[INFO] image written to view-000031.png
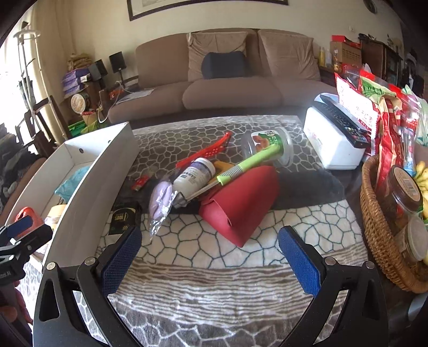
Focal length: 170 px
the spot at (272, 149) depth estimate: 0.263m
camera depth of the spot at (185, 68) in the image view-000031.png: 1.212m
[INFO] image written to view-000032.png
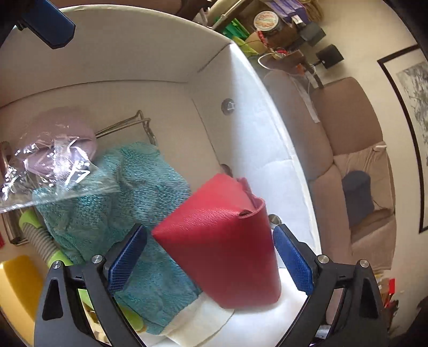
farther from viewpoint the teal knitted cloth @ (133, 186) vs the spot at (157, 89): The spot at (157, 89)
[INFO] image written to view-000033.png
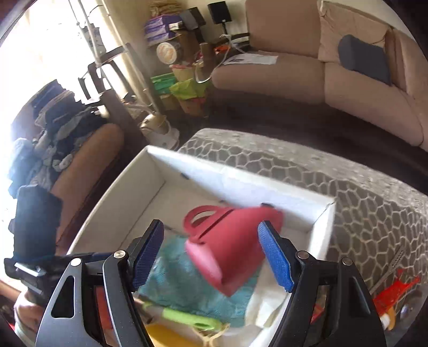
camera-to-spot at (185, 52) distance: 1.168m
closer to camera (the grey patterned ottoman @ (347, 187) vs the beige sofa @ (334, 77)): The grey patterned ottoman
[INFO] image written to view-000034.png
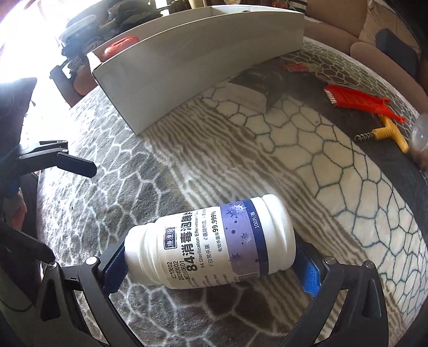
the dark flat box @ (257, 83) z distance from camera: 0.153m
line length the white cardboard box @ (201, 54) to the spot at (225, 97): 0.065m
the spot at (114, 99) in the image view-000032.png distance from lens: 0.149m
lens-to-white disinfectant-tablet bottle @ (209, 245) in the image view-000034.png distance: 0.071m
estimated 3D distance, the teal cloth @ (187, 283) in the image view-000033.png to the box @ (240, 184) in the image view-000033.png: 0.160m
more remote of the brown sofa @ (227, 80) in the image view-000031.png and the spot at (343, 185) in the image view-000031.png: The brown sofa @ (227, 80) in the image view-000031.png
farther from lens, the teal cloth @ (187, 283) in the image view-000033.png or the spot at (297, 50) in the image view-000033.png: The spot at (297, 50) in the image view-000033.png
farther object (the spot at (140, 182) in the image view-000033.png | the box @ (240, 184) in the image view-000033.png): The spot at (140, 182) in the image view-000033.png
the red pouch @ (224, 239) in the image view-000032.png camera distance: 0.086m
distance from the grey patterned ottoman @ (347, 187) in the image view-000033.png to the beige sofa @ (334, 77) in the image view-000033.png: 0.649m
